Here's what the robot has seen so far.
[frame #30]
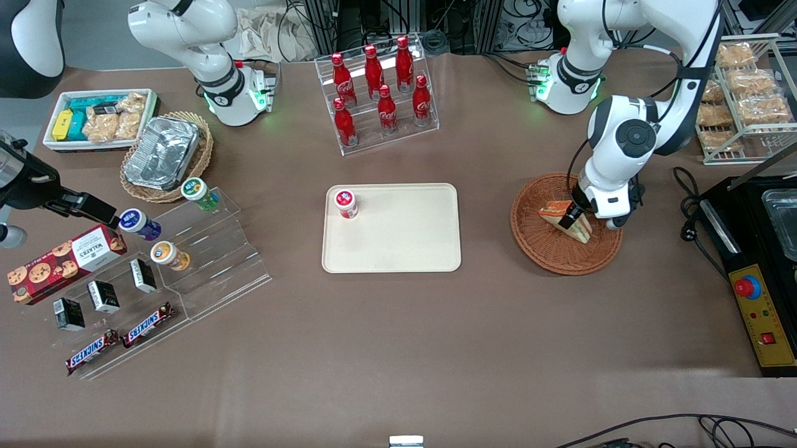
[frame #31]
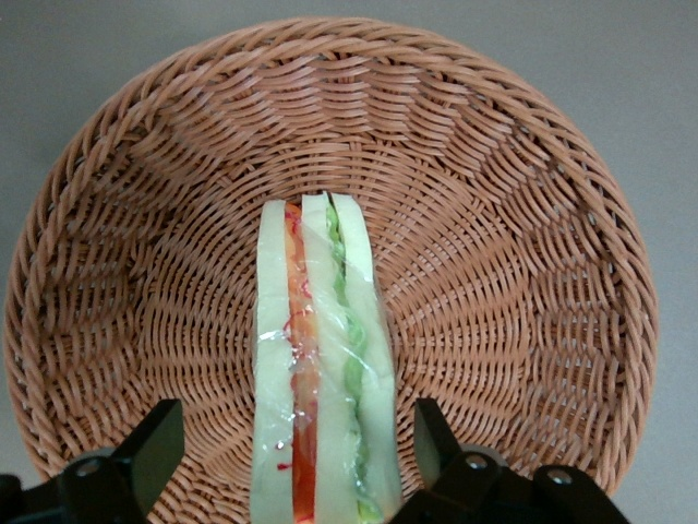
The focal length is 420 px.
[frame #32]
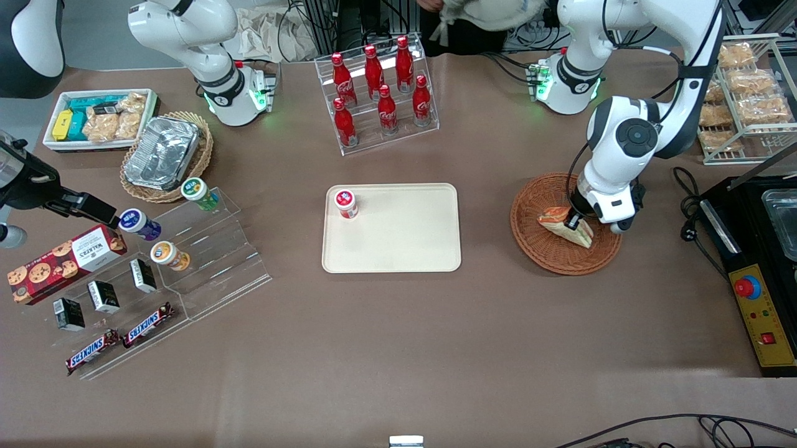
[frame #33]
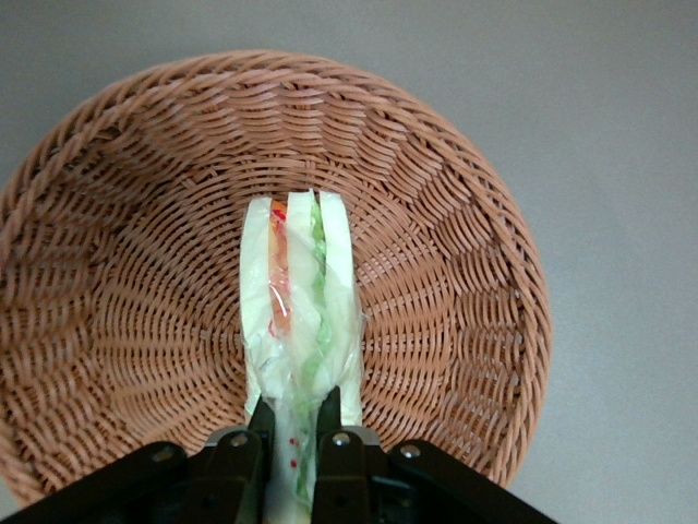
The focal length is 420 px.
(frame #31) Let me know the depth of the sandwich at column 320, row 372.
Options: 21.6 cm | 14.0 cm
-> 14.0 cm
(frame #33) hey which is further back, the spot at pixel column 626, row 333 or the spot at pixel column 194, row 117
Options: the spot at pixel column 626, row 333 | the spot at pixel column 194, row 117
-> the spot at pixel column 626, row 333
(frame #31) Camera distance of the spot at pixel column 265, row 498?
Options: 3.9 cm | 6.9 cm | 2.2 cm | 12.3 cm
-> 12.3 cm
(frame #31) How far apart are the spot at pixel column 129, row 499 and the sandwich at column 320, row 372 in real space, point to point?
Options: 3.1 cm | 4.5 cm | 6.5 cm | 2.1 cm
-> 6.5 cm
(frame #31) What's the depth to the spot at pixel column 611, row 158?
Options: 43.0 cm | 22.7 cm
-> 22.7 cm
